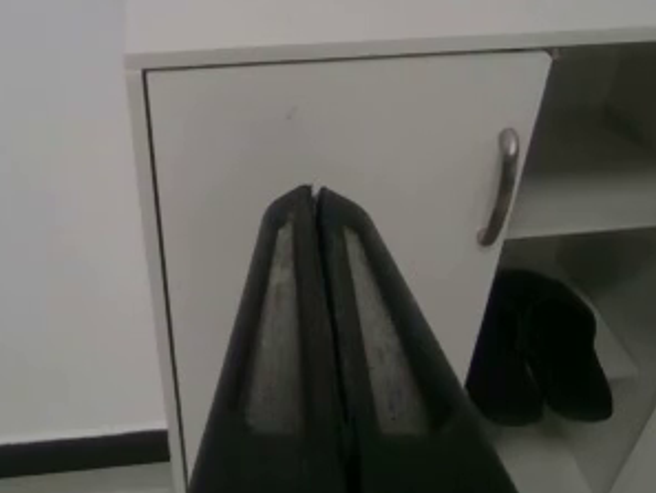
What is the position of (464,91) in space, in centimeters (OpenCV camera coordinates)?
(8.9, -10.3, 48.9)

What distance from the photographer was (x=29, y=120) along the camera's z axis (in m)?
0.773

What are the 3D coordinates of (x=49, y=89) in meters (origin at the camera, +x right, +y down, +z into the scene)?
(-0.304, -0.171, 0.755)

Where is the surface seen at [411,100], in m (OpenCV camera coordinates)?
(0.054, -0.097, 0.484)

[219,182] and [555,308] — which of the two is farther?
[555,308]

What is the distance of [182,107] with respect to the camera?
17.46 inches

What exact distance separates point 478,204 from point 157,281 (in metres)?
0.245

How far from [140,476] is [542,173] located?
781mm

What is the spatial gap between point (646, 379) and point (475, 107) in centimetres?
54.0

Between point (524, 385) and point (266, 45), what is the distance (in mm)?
568

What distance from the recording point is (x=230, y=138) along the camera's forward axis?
467mm

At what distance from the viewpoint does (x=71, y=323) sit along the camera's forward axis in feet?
3.171

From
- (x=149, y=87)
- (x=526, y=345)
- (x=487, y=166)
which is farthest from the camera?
(x=526, y=345)

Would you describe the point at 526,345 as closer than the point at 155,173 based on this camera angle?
No

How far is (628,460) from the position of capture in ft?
2.966

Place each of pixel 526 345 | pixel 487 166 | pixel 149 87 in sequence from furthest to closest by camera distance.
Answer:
pixel 526 345 → pixel 487 166 → pixel 149 87

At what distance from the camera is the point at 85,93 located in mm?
768

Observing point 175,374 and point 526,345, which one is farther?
point 526,345

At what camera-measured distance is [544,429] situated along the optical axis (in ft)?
3.603

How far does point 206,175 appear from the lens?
0.478 meters

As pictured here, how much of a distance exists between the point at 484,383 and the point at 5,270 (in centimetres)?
60.6

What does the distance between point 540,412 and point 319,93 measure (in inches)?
20.77

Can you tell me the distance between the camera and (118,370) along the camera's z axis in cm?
104.0
